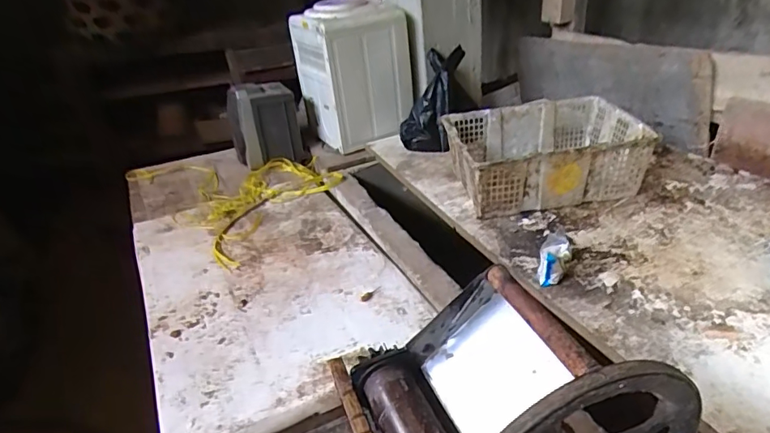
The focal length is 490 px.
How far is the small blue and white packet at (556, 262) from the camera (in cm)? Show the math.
Endpoints: (558, 230), (550, 286)
True size ≈ 11.8 cm
Size in the image = √((558 - 550)² + (286 - 230)²) = 57 px
Depth = focal length · true size / size in the image = 490 · 11.8 / 57 = 101.4 cm
